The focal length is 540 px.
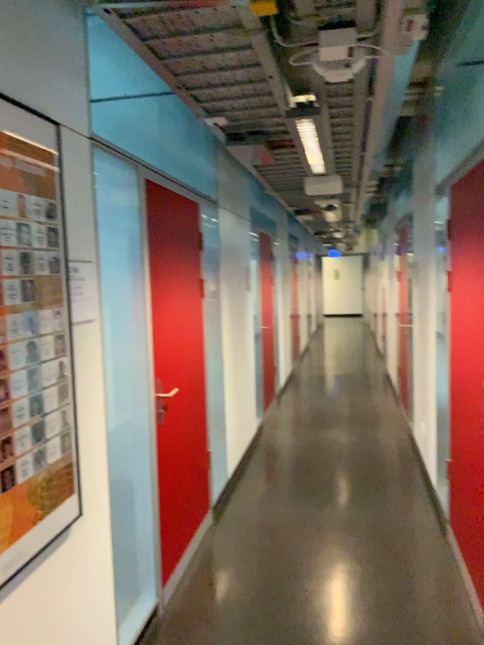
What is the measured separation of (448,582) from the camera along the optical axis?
281cm

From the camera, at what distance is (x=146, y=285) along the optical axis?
253 cm

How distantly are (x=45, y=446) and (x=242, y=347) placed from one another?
3.18 metres

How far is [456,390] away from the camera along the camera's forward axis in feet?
9.28

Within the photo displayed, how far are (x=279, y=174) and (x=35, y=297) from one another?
2.53 m

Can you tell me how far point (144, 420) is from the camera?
254 centimetres

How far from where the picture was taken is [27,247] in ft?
5.05

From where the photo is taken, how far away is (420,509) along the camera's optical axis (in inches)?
145

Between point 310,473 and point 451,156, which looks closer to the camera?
point 451,156

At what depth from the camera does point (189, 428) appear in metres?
3.16

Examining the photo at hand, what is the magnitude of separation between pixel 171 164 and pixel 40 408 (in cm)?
261

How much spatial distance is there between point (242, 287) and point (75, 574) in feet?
10.4

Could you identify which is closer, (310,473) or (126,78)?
(126,78)

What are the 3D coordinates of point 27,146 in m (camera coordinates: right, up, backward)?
(-0.61, 0.49, -1.55)

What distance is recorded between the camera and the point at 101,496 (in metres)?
2.02

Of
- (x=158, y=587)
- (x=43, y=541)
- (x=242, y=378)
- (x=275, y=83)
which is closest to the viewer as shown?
(x=43, y=541)

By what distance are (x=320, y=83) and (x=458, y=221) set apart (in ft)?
3.69

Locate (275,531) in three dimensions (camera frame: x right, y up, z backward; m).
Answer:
(0.21, -1.37, -3.43)

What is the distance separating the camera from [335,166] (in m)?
3.15

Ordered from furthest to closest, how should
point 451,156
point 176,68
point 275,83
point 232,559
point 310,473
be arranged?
point 310,473 → point 451,156 → point 232,559 → point 275,83 → point 176,68

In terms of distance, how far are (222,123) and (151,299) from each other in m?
0.87

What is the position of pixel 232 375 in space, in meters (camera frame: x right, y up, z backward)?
(-0.07, -0.48, -4.34)

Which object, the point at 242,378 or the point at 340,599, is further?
the point at 242,378
